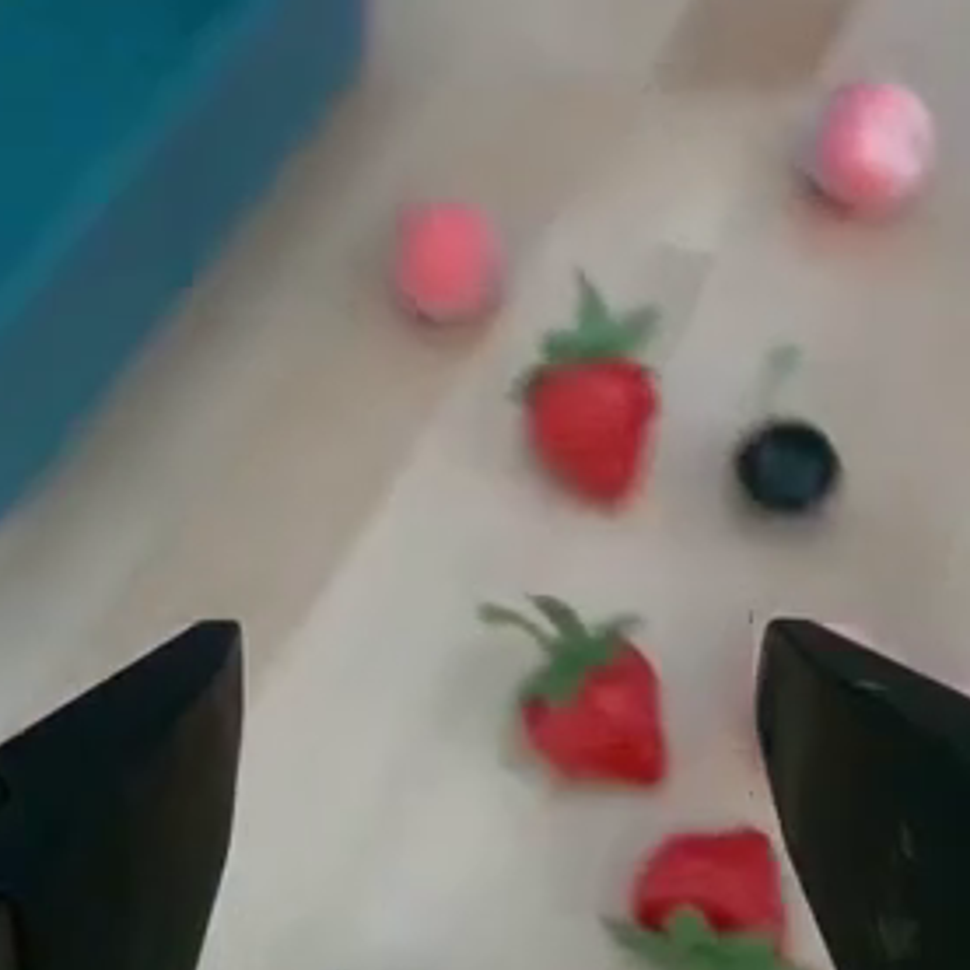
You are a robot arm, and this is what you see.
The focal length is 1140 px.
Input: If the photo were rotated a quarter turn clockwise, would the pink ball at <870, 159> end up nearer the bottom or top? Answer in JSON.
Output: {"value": "bottom"}
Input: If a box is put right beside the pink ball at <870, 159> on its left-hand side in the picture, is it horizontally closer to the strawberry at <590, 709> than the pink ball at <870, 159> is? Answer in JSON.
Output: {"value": "yes"}
